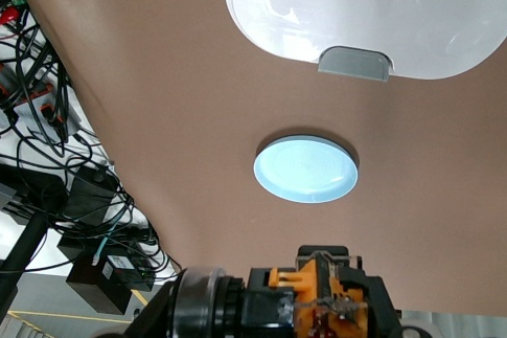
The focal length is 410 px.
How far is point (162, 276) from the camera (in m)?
1.159
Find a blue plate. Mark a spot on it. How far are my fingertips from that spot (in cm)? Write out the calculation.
Where the fingertips would meet: pixel (272, 292), depth ≈ 16.4 cm
Blue plate: pixel (300, 169), depth ≈ 72.3 cm
Forward = object depth - fingertip depth = 72.3 - 16.4 = 55.9 cm
Right of the fingertips ≈ 1.3 cm
Down from the fingertips ≈ -1.7 cm
Straight-line distance = sqrt(forward^2 + right^2 + down^2) = sqrt(55.9^2 + 1.3^2 + (-1.7)^2) = 55.9 cm
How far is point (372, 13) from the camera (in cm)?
32.1
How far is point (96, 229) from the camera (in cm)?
94.9
